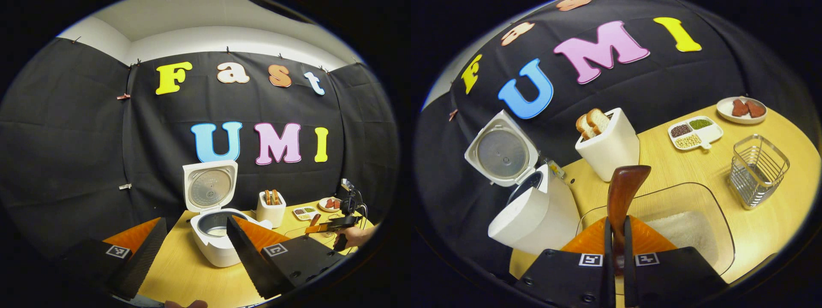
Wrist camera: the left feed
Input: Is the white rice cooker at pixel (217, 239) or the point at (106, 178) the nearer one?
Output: white rice cooker at pixel (217, 239)
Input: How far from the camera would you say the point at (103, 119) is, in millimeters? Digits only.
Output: 670
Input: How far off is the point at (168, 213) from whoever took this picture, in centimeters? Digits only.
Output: 92.7
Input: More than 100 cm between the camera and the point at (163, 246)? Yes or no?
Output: No.
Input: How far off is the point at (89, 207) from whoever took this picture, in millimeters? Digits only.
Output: 489
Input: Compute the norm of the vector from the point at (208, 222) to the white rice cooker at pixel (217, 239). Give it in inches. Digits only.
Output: 8.8
